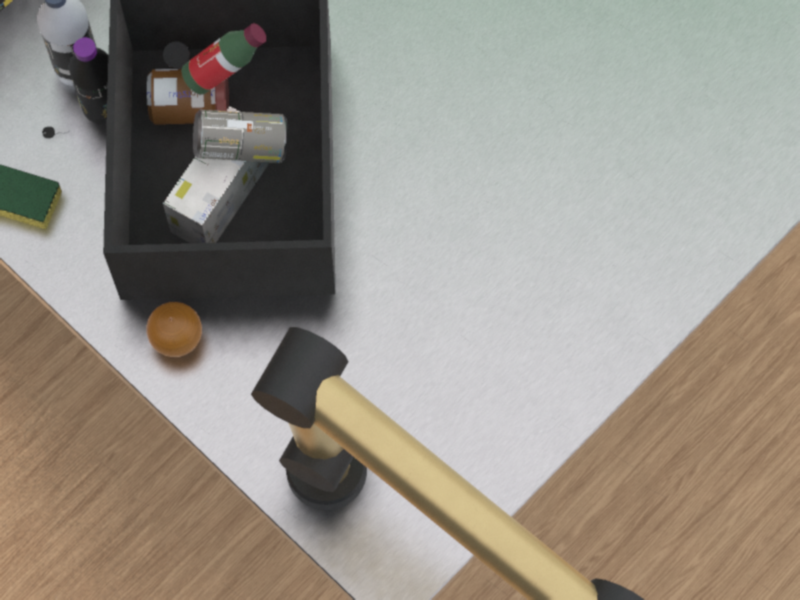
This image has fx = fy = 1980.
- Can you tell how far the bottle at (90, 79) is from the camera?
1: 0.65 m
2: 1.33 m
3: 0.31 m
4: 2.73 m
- 4
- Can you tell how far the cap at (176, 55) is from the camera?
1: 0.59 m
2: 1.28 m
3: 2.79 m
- 3
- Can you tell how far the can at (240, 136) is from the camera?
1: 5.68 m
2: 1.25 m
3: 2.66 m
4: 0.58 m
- 3
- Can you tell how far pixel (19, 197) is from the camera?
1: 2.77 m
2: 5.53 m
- 1
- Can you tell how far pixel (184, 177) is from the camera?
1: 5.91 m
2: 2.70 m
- 2
